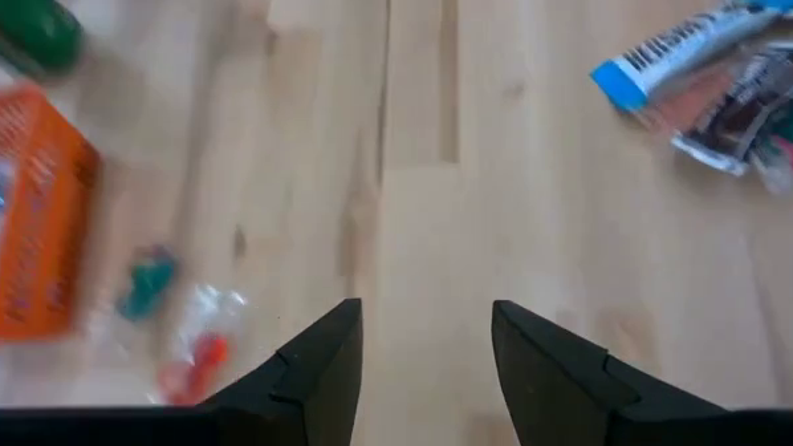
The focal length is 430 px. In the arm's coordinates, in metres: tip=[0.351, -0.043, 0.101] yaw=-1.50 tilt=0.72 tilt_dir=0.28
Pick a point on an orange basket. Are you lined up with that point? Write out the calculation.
Orange basket: at (36, 266)
Spot straight below the gripper: (452, 356)
Gap right in the image: about -0.224 m
Gap up in the image: about 0.051 m
Image right, in the arm's axes = (cos(yaw), sin(yaw)) = (cos(-1.50), sin(-1.50)) = (0.071, -0.997)
Image up, in the arm's axes = (-sin(yaw), cos(yaw)) = (0.997, 0.071)
Move = gap right * image right + gap up * image up = -0.224 * (0.071, -0.997) + 0.051 * (0.997, 0.071) = (0.035, 0.227) m
New position = tip + move = (0.351, -0.043) + (0.035, 0.227) = (0.386, 0.184) m
Length of the move = sqrt(0.035^2 + 0.227^2) = 0.230 m
Lined up (within 0.02 m)? 0.230 >= 0.02, so no
